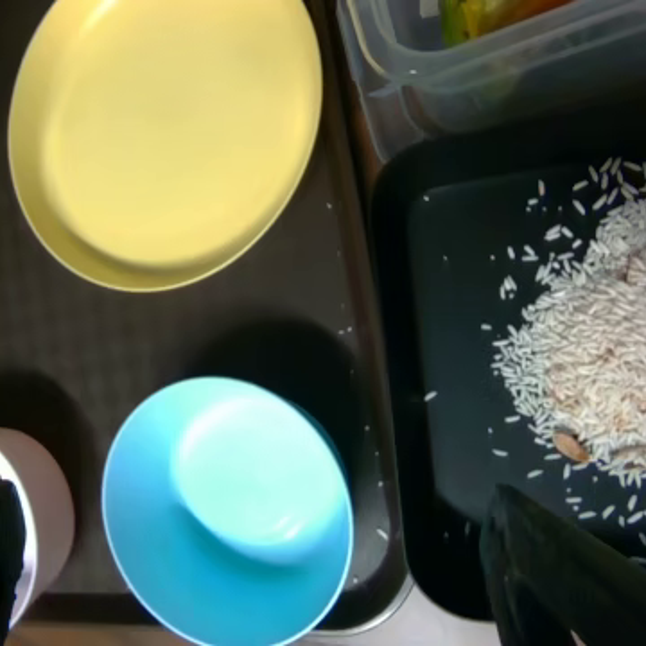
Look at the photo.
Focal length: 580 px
Operator: In the eye-in-hand camera, how far vertically is the yellow plate @ (169, 90) from the gripper's approach line? A rough figure will do.
Robot: 0.05 m up
Operator: How far is the light blue bowl @ (225, 485) from where the fingertips are? A rough figure will do.
Robot: 0.21 m
Operator: Is the fingertip distance to the dark brown serving tray @ (74, 347) shorter than 0.1 m?
Robot: No
Operator: Tell me the sideways offset of the yellow plate @ (169, 90) relative to the end effector. A rough figure will do.
Robot: 0.04 m to the left
Operator: Project the fingertip-to-yellow plate @ (169, 90) vector onto the approach axis: how long is it? A rough figure will do.
Robot: 0.26 m
